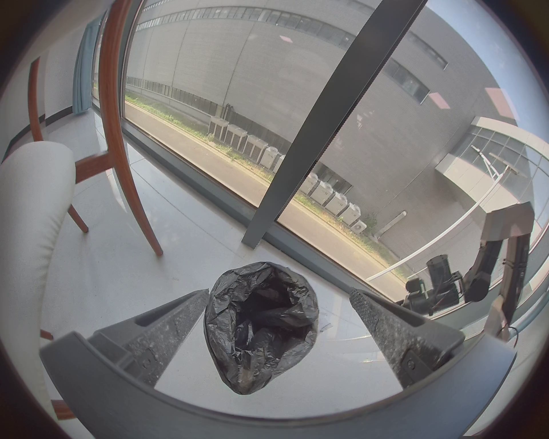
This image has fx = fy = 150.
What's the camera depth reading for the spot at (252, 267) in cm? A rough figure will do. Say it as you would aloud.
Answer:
Thirty centimetres
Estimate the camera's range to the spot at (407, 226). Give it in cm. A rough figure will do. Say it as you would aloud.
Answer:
Forty-six centimetres
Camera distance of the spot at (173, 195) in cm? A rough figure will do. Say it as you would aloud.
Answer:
Fifty-nine centimetres
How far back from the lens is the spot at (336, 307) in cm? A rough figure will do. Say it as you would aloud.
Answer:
Fifty-nine centimetres
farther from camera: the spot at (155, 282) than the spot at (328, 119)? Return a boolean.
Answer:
True
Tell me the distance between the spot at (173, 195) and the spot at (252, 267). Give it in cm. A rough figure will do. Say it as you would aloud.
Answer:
Fifty-four centimetres
